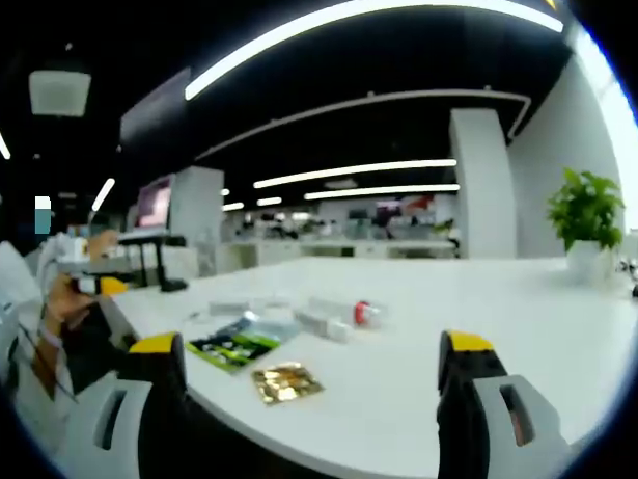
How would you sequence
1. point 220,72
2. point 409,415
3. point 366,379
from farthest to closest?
1. point 220,72
2. point 366,379
3. point 409,415

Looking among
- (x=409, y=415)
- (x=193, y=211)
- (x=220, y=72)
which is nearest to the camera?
(x=409, y=415)

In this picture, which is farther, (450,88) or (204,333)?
(450,88)

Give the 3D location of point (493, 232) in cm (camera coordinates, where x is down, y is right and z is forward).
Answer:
(-9.4, 220.3, 215.5)

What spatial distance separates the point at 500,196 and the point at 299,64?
2.990 m

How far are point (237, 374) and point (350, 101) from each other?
10.286 ft

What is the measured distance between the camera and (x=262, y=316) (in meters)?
0.407

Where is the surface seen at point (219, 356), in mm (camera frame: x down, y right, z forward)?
(160, -134, 248)

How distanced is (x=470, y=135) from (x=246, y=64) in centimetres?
303.9

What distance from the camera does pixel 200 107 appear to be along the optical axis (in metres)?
2.546

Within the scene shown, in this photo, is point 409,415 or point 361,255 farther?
point 361,255

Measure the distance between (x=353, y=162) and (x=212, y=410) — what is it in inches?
174.94

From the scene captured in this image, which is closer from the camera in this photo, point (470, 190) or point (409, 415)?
point (409, 415)

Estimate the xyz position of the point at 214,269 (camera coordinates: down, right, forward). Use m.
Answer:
(0.500, -1.738, 3.364)

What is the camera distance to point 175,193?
382.2 centimetres

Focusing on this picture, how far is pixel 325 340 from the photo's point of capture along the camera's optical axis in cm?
32.2

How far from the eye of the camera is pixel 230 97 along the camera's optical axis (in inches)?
97.12

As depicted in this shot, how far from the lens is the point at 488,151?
2182mm

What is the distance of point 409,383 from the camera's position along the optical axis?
0.646 ft

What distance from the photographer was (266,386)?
0.197 metres

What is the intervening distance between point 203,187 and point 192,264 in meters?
2.707

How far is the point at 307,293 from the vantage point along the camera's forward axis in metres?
0.573

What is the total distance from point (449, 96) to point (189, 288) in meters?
3.216
